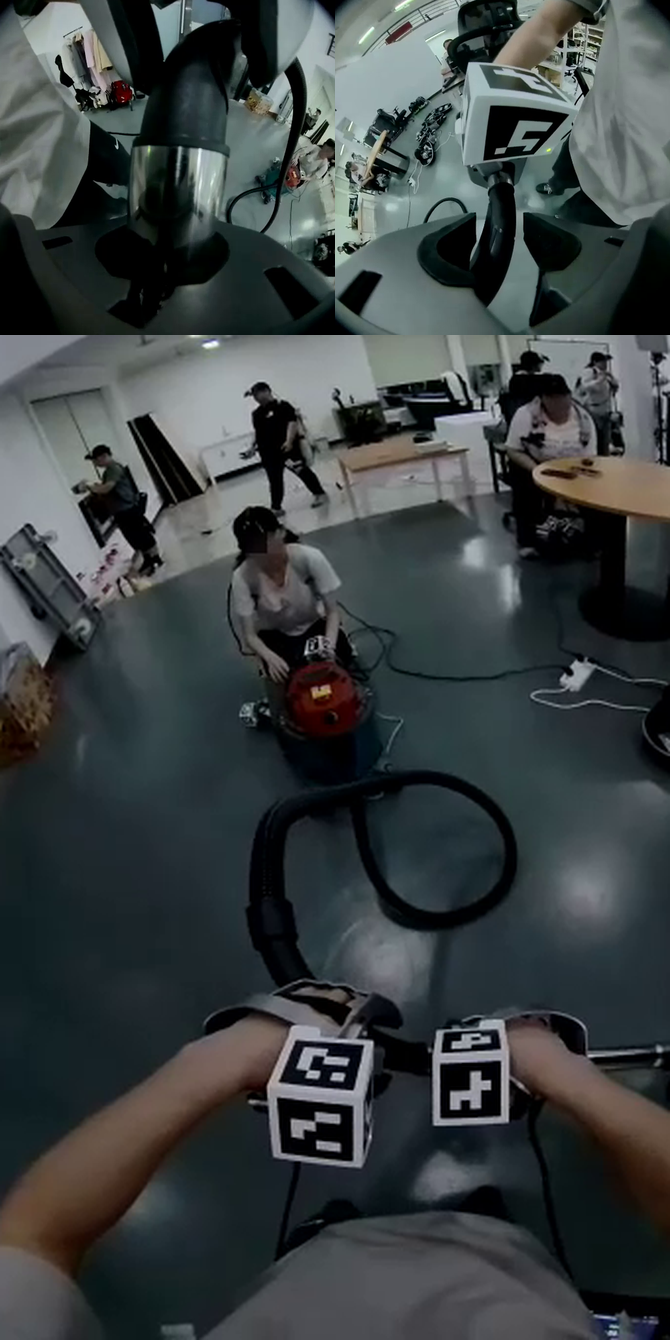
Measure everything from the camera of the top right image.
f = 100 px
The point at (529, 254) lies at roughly 75.7 cm from the camera.
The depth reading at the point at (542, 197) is 92.5 cm.
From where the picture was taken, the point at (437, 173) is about 131.6 cm away.
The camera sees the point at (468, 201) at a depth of 107.0 cm.
